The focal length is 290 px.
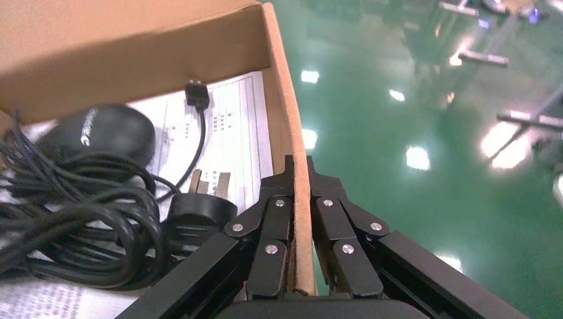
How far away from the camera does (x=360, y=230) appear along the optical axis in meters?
0.10

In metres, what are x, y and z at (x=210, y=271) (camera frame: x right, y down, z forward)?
(-0.021, 0.031, 0.082)

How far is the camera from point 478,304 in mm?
68

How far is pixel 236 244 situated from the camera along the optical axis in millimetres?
92

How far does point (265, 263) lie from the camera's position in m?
0.08

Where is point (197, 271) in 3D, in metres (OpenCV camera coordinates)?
(-0.024, 0.030, 0.080)

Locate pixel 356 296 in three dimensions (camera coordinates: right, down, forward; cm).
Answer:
(1.8, 3.3, 7.1)

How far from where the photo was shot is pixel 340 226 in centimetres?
9.6

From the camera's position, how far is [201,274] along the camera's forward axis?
0.258 ft

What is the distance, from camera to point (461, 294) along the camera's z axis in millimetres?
71

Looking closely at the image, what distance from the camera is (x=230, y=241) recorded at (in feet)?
0.30

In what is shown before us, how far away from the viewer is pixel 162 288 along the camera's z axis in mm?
74
